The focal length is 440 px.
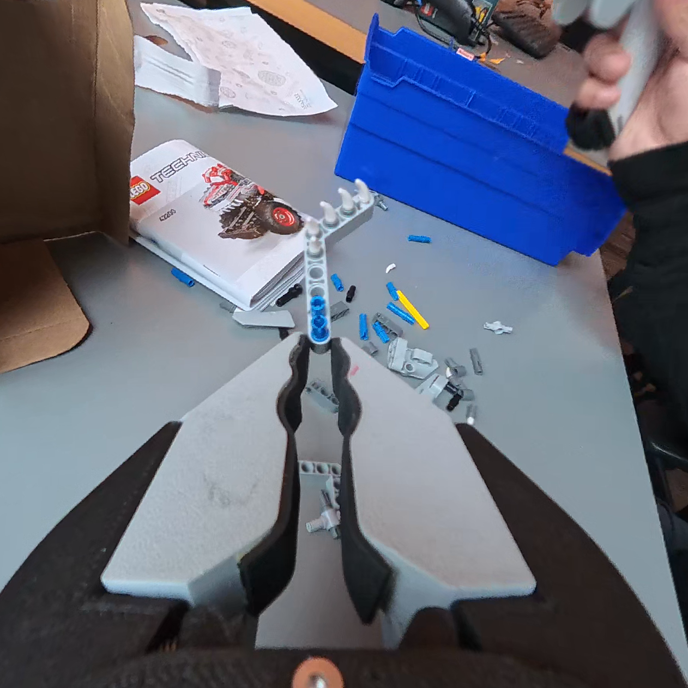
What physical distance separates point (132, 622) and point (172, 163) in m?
0.313

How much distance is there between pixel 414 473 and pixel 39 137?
24.6 centimetres

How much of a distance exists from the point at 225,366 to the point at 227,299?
5.1cm

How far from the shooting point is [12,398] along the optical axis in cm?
18.6

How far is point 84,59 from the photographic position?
210 millimetres

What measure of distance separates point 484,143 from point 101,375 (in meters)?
0.379

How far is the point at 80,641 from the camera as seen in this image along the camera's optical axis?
52mm

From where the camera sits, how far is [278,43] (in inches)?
22.76

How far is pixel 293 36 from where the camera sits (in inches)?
25.45

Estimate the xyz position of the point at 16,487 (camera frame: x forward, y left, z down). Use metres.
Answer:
(0.163, 0.130, 0.057)

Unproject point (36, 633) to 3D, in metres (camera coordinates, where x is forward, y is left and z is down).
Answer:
(0.053, 0.041, 0.039)

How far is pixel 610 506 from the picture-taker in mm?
284

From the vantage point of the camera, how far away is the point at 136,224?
0.901ft

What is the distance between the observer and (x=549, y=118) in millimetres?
588

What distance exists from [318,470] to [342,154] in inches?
13.19

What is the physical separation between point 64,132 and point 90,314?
9.1 centimetres

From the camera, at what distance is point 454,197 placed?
1.522 feet

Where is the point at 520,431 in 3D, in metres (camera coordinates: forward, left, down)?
(0.302, -0.120, 0.062)
